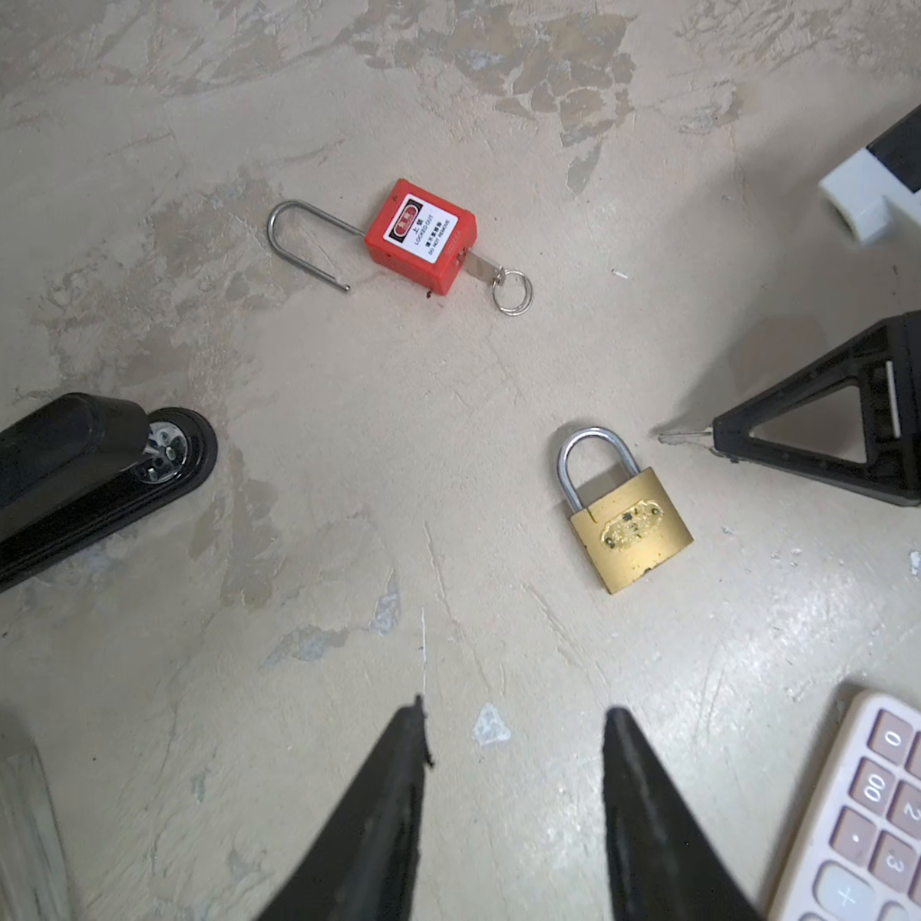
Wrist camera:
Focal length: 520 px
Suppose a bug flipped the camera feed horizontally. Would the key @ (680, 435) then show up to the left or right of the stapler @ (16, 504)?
Left.

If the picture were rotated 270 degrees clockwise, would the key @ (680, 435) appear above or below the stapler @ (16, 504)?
Above.

